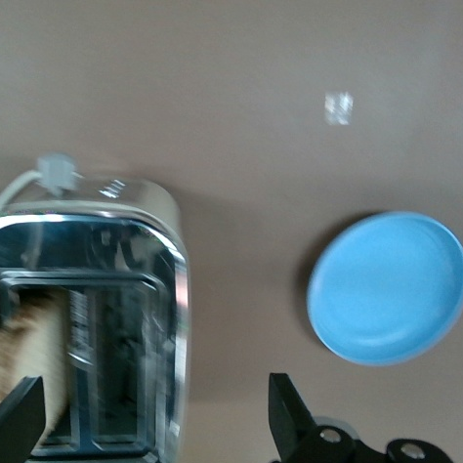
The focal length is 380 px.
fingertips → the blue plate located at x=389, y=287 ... 41.0 cm
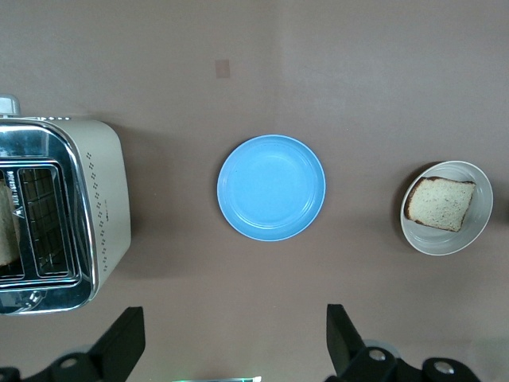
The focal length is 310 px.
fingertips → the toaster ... 31.2 cm
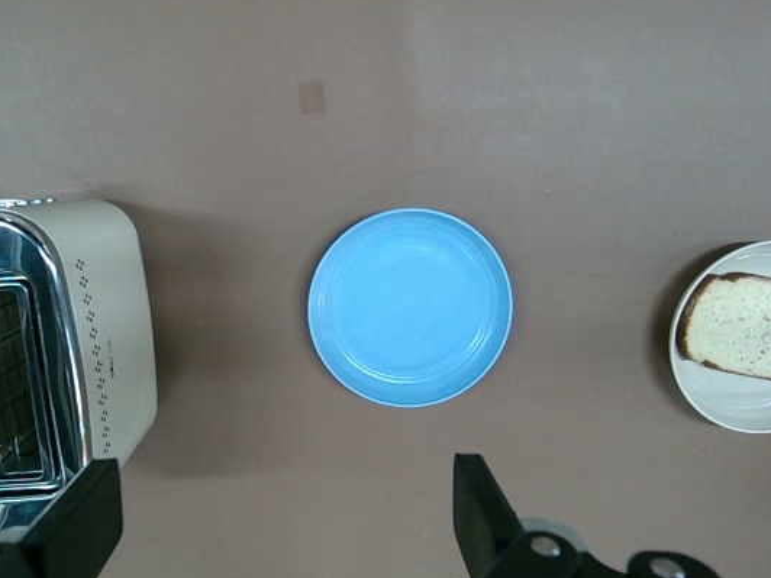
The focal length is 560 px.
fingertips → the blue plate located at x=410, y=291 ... 40.8 cm
